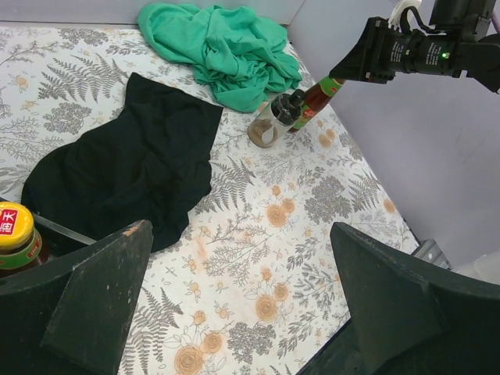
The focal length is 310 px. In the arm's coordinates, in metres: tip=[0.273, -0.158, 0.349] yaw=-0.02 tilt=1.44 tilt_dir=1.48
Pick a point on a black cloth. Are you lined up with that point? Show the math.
Black cloth: pixel (137, 167)
Spot straight below the gripper: (121, 317)
Gap right in the picture: about -0.029 m, ignoring height (the point only appears right of the landing spot because of the viewpoint)
Gap up in the picture: about 0.181 m
Picture right, in the arm's axes = (cos(yaw), sin(yaw)) = (cos(-0.02), sin(-0.02)) = (1.000, -0.020)
Picture up, in the arm's axes = (-sin(yaw), cos(yaw)) = (0.020, 1.000)
Move = gap right * picture right + gap up * picture up = -0.029 * (1.000, -0.020) + 0.181 * (0.020, 1.000) = (-0.025, 0.182) m
Goal = tip + move = (0.273, -0.158) + (-0.025, 0.182) = (0.248, 0.024) m
Length of the move = sqrt((-0.025)^2 + 0.182^2) = 0.184 m
Lined up (within 0.02 m)? 0.184 >= 0.02, so no
